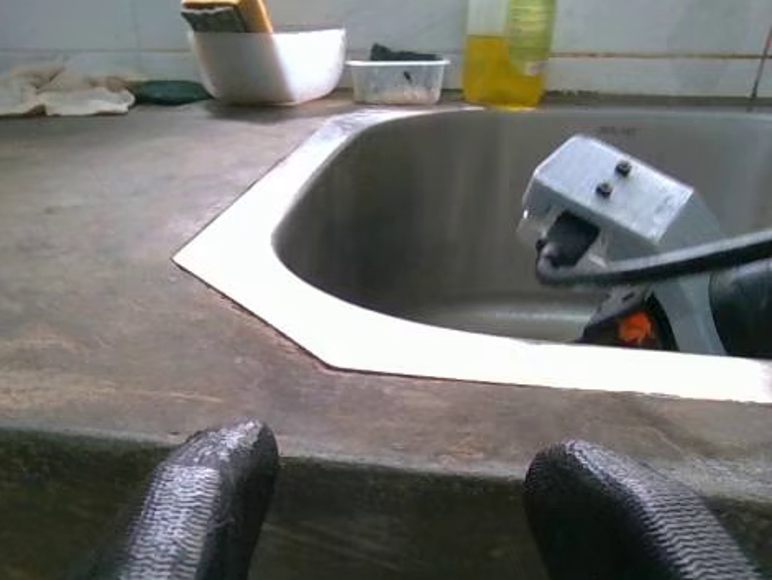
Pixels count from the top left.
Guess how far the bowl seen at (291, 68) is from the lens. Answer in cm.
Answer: I'd estimate 51.8 cm.
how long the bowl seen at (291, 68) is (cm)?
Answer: That's around 11.4 cm.
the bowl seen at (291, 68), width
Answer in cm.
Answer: My estimate is 5.0 cm.
